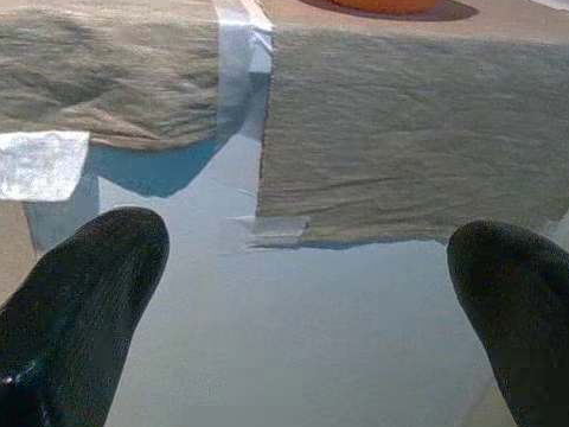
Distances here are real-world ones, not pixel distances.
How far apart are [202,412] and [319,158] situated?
1.350 feet

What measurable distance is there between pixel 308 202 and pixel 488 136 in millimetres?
166

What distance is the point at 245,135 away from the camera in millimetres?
393

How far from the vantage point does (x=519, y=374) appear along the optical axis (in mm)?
83

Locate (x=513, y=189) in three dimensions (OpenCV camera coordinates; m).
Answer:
(0.219, -0.023, 0.466)

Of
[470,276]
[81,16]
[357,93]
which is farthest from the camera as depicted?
[357,93]

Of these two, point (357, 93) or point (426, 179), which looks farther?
point (426, 179)

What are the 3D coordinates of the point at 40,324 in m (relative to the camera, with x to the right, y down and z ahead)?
(-0.031, 0.014, 0.060)

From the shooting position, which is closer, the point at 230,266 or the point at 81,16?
the point at 81,16

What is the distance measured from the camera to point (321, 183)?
0.425 m

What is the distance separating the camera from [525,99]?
0.399 m

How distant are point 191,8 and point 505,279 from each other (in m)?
0.315

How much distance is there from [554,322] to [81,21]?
31.7cm

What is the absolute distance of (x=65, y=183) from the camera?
1.152ft

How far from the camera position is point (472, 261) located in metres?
0.098

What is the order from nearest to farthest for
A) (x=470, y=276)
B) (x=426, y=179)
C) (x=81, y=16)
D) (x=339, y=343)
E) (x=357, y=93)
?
1. (x=470, y=276)
2. (x=81, y=16)
3. (x=357, y=93)
4. (x=426, y=179)
5. (x=339, y=343)

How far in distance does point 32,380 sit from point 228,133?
34.0 cm

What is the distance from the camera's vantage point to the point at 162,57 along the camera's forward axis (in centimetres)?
32.1

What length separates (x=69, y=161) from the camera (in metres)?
0.348

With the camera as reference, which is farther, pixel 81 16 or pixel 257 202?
pixel 257 202

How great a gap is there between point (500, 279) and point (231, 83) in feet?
0.952

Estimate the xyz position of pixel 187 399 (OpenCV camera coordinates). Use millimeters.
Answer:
(-123, 236, 614)

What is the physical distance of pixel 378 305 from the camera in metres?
0.551
